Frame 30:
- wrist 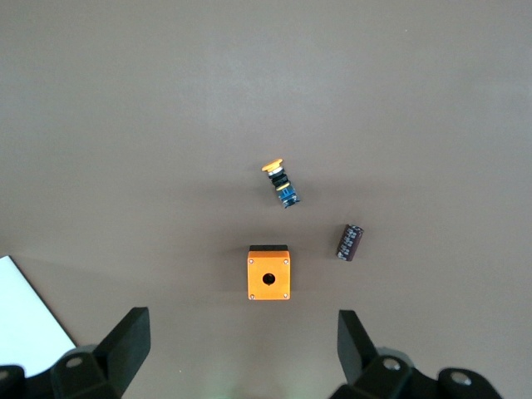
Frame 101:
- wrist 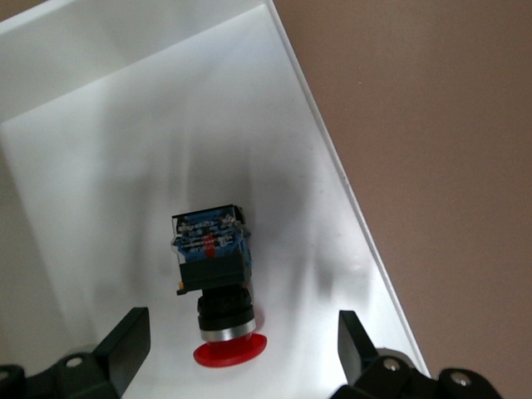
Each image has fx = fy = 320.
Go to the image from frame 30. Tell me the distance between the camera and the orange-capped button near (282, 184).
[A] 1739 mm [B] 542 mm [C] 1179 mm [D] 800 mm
B

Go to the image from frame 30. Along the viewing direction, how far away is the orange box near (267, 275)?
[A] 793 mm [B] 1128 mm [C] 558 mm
C

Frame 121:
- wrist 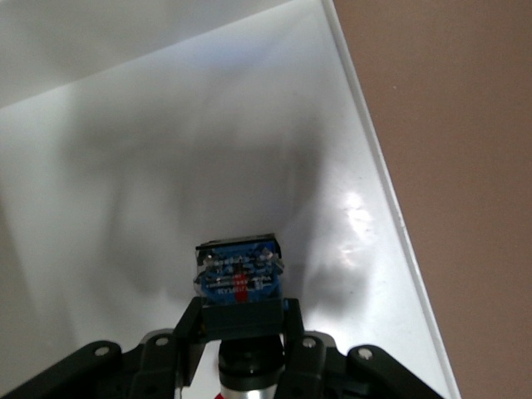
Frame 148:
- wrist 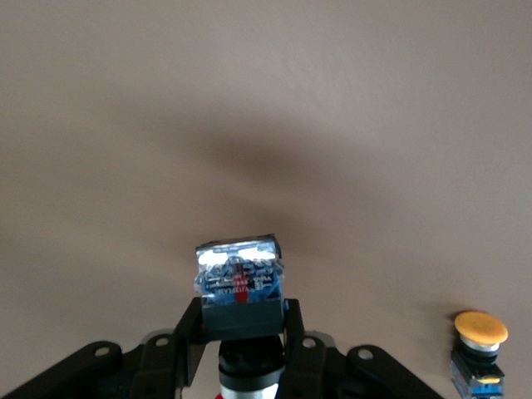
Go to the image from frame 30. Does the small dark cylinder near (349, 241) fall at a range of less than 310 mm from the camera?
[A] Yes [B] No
B

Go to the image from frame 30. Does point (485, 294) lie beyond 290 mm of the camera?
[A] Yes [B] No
A

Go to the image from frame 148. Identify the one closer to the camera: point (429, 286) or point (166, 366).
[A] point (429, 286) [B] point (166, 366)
B

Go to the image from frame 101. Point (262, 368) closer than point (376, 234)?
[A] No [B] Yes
B

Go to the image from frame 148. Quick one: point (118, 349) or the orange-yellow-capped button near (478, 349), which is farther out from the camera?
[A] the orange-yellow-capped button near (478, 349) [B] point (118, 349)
A

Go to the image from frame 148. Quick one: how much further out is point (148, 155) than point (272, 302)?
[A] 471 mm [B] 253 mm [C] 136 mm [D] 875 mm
C

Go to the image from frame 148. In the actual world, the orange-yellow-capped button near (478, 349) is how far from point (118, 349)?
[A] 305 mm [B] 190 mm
A

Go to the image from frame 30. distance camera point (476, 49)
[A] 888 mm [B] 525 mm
B

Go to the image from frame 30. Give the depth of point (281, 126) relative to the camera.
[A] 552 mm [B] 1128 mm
A

